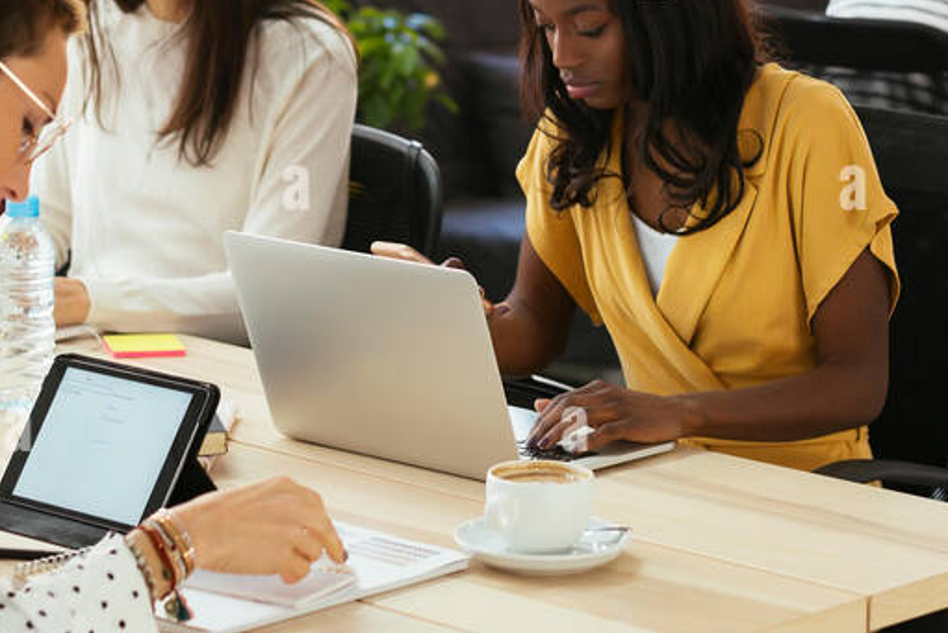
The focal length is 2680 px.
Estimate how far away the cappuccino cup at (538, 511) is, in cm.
219.9
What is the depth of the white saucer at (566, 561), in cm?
219.7
